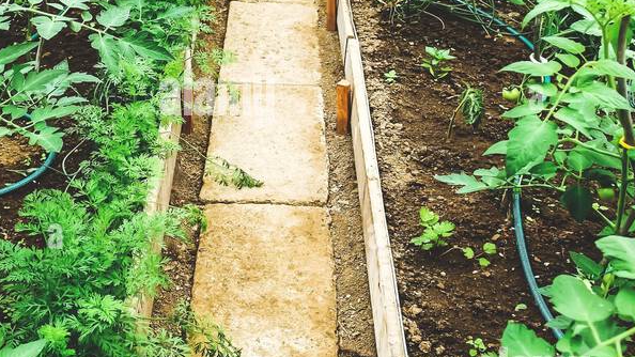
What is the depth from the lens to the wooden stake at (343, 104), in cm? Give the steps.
Edges: (343, 79), (343, 135)
True span across the view ≈ 21.9 cm
Span in the image = 135 - 79 = 56 px
Focal length ≈ 1020 px
Distance from the camera = focal length × true span / span in the image = 1020 × 21.9 / 56 = 398.9 cm
